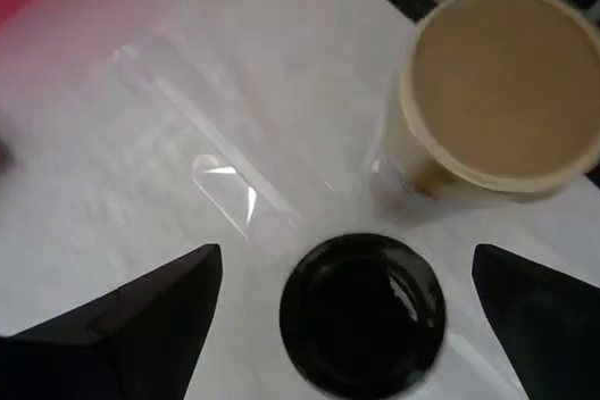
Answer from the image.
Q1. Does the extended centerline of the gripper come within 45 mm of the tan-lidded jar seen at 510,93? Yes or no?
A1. No

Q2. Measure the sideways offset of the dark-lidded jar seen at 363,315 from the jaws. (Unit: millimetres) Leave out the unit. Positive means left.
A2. -13

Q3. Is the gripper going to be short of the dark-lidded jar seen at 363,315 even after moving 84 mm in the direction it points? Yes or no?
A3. No

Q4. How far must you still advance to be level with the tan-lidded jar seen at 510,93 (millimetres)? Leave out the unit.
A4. 8

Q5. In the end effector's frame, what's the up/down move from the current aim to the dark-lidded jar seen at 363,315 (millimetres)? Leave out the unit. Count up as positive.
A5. -68

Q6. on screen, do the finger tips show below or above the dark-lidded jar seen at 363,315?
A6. Above

